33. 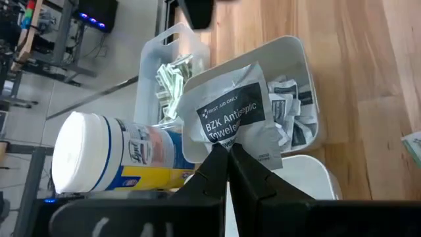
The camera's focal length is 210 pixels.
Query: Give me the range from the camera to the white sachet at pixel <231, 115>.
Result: 4.1 inches
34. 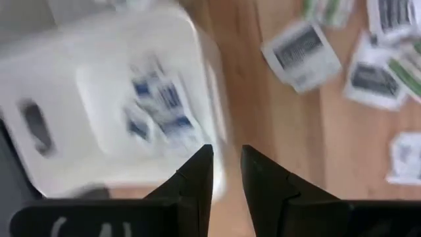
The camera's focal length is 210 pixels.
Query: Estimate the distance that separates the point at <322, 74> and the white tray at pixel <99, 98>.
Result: 9.4 inches
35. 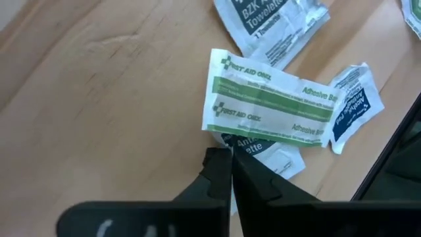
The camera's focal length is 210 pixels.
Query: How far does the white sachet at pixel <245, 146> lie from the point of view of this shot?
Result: 4.1 inches
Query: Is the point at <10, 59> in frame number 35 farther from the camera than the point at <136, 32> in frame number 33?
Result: no
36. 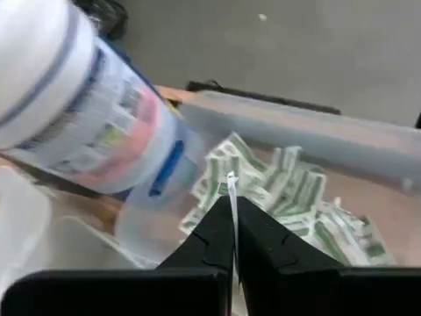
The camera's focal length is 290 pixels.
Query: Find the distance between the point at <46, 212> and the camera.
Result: 9.9 inches
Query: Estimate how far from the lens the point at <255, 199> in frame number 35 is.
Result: 2.5 inches
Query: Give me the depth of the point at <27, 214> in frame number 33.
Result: 85.2 inches
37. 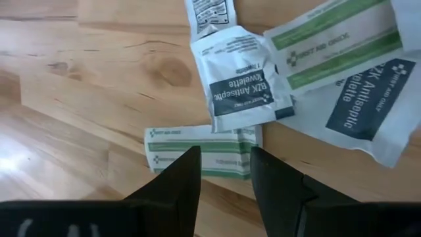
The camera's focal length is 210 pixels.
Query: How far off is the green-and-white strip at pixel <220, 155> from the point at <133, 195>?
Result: 3.1 inches
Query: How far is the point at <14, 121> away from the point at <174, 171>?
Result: 11.9 inches
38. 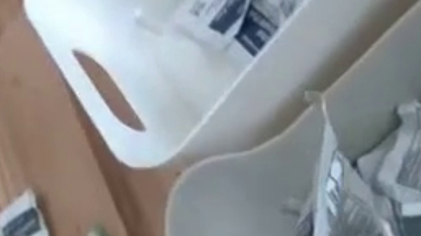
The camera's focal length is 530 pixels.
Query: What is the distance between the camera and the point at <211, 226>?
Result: 7.1 inches
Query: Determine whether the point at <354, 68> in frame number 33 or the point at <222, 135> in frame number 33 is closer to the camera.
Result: the point at <222, 135> in frame number 33
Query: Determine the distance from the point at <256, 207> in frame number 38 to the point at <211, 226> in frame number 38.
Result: 1.0 inches
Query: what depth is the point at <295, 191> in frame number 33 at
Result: 2.4 inches
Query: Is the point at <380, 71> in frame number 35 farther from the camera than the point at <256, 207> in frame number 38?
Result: no
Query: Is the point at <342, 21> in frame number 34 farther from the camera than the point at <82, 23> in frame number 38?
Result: no
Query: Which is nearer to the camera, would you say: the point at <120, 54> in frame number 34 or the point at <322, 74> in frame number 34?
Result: the point at <322, 74> in frame number 34
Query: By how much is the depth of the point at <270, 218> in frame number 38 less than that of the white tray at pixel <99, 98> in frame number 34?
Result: 1.8 inches
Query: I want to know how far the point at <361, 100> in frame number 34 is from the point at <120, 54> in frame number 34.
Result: 9.3 inches
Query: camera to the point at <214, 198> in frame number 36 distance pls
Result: 9.6 inches
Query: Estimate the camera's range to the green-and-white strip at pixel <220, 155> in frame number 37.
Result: 5.3 inches
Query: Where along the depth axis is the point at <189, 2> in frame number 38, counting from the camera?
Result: 11.8 inches
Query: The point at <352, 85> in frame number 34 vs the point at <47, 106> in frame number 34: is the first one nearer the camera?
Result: yes
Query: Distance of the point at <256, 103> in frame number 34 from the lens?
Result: 8.2 inches
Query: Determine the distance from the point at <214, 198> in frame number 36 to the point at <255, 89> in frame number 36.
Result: 48.0 inches
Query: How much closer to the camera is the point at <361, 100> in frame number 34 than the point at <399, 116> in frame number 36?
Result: 34.9 inches
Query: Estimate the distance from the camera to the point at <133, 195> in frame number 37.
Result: 2.4 inches
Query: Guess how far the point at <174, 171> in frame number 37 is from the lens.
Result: 2.9 inches
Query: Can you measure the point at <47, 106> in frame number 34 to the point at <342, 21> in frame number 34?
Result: 11.3 inches
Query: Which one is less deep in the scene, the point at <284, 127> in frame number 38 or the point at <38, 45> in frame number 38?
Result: the point at <284, 127> in frame number 38
